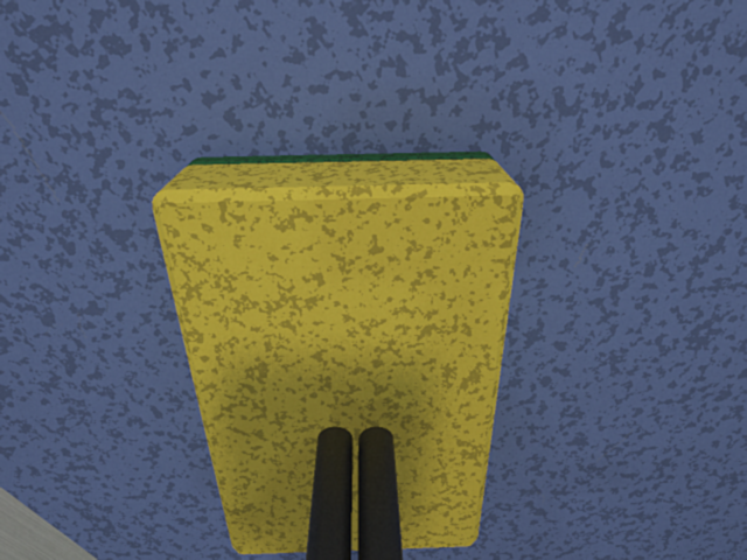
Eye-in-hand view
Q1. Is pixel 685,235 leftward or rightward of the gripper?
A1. Right

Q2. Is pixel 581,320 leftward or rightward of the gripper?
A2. Right

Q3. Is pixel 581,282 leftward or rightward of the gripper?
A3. Right

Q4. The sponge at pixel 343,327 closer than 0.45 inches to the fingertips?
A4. No

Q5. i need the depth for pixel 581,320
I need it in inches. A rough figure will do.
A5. Approx. 6 inches

